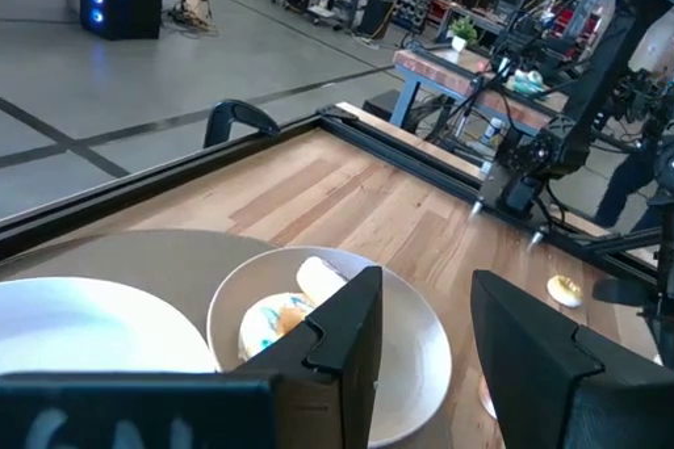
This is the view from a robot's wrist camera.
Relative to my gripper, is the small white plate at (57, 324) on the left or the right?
left
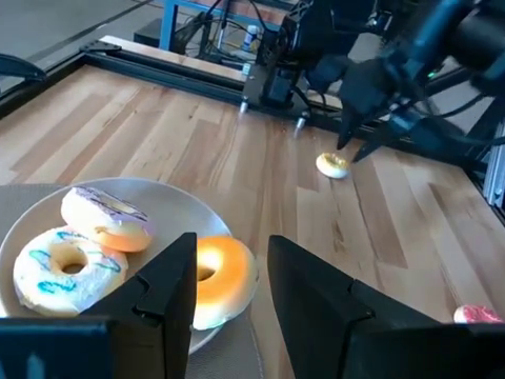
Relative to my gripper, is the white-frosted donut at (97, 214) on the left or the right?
left
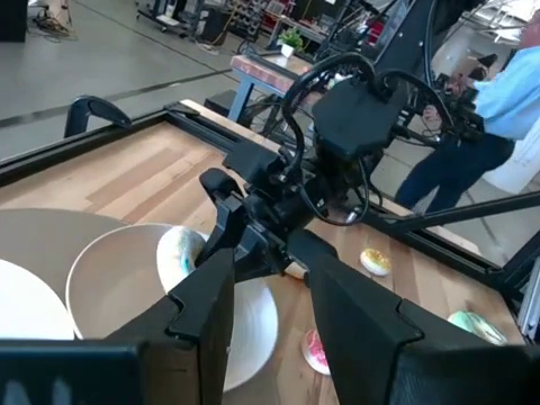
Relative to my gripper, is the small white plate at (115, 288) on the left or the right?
left
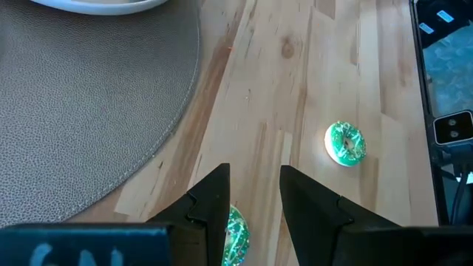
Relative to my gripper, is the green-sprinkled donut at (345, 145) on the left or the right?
right
